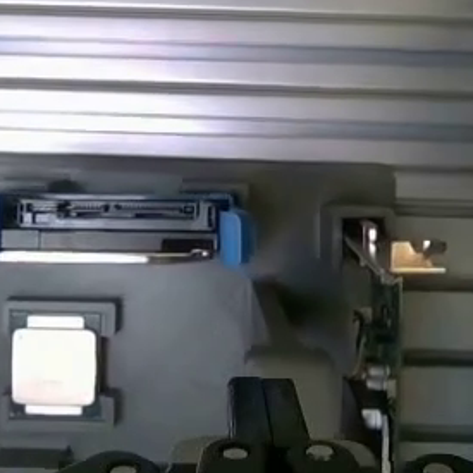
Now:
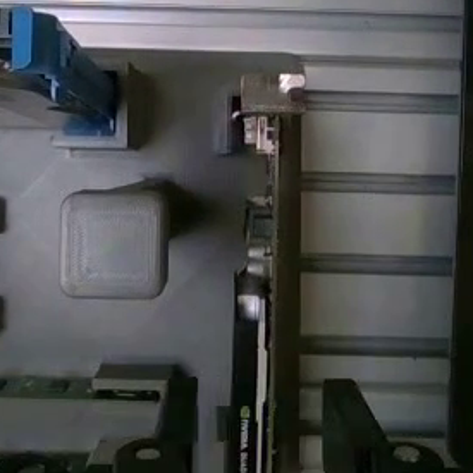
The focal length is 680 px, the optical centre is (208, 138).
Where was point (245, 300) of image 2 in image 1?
[368, 413]
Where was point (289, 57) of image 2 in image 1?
[381, 167]
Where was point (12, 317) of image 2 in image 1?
[130, 409]
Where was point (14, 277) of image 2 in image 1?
[133, 373]
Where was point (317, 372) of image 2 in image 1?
[408, 458]
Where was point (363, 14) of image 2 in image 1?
[449, 127]
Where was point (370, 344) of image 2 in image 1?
[457, 432]
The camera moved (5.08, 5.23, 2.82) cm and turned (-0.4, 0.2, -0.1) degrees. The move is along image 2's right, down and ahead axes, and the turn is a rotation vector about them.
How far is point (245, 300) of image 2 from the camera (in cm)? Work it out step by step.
Match in image 1: (368, 413)
Lens distortion: small
Without the rotation = (368, 413) rotated by (0.4, -0.2, 0.1) degrees = (365, 408)
Disparity in x = 365 - 245 = 120 px
Pixels from centre = 365 - 208 = 157 px
Depth = (focal length × move right - pixels from centre × move ahead) / disparity = (680 × 5.08 - 157 × 2.82) / 120 = (3454.4 - 442.74) / 120 = 3011.66 / 120 = 25.1 cm
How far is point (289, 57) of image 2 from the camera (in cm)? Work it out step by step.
Match in image 1: (381, 167)
Lens distortion: small
Without the rotation = (381, 167) rotated by (0.4, -0.2, 0.1) degrees = (378, 163)
Disparity in y = 163 - 57 = 106 px
Pixels from centre = 163 - 138 = 25 px
Depth = (focal length × move down - pixels from centre × move ahead) / disparity = (680 × 5.23 - 25 × 2.82) / 106 = (3556.4 - 70.5) / 106 = 3485.9 / 106 = 32.9 cm
